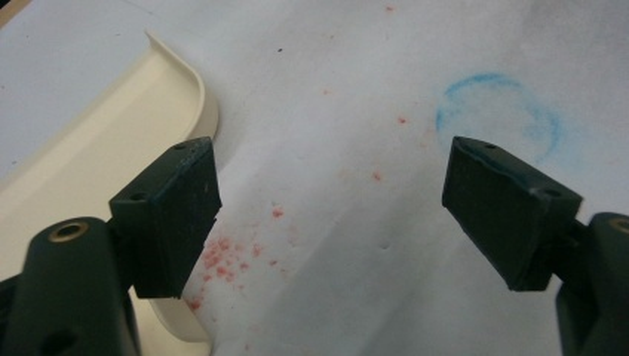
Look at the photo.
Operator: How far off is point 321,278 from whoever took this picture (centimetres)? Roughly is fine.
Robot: 13 cm
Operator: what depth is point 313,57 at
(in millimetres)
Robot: 174 mm
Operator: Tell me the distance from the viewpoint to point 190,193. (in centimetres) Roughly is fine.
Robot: 9 cm
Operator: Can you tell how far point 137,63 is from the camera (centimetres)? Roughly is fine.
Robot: 21 cm
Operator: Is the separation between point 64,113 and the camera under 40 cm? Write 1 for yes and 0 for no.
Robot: 1
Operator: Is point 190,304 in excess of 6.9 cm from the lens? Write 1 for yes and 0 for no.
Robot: 1
